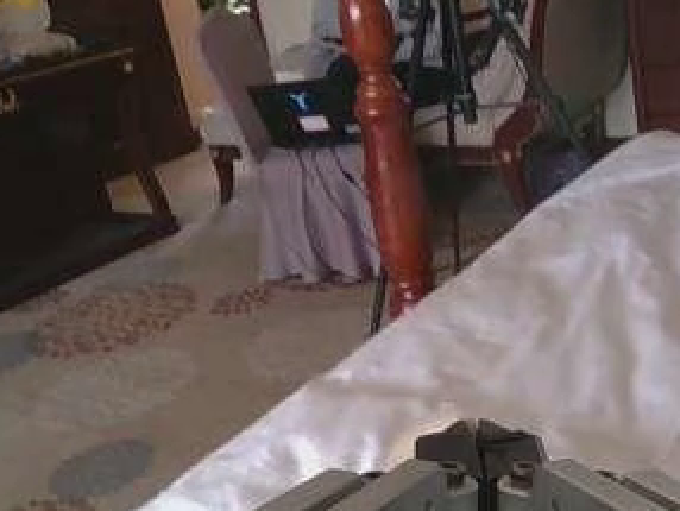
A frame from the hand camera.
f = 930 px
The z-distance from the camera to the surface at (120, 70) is 3.72 meters.
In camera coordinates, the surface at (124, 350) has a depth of 2.89 meters.
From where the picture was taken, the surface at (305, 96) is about 2.97 meters away.
